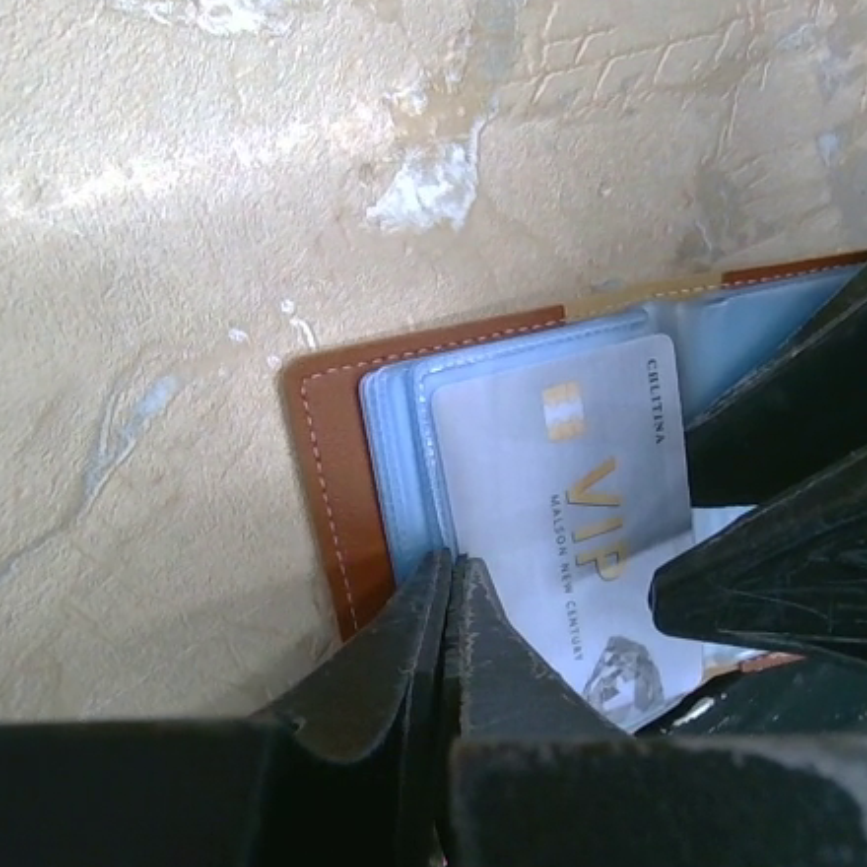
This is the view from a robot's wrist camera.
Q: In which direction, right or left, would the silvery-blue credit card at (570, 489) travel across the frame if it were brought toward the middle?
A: left
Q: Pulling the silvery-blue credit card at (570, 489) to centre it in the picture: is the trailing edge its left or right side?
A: right
